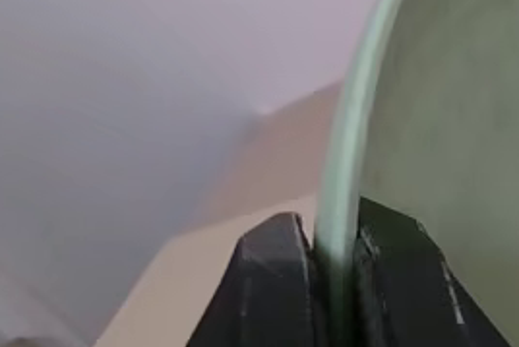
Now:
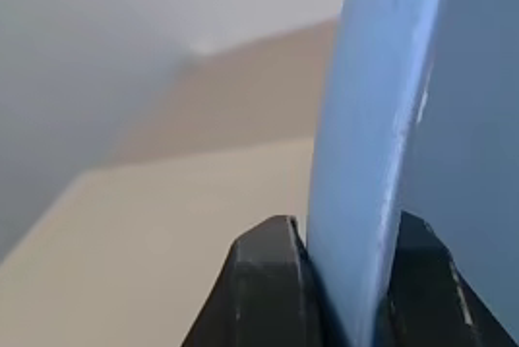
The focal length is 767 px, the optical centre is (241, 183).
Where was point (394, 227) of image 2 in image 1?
moved
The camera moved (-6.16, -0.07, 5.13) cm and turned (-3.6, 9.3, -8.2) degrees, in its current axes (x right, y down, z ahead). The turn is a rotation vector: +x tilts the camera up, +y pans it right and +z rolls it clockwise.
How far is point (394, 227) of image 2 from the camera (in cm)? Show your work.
Same point in image 1: it moved, so can't triangulate
Estimated depth ≈ 7.0 cm
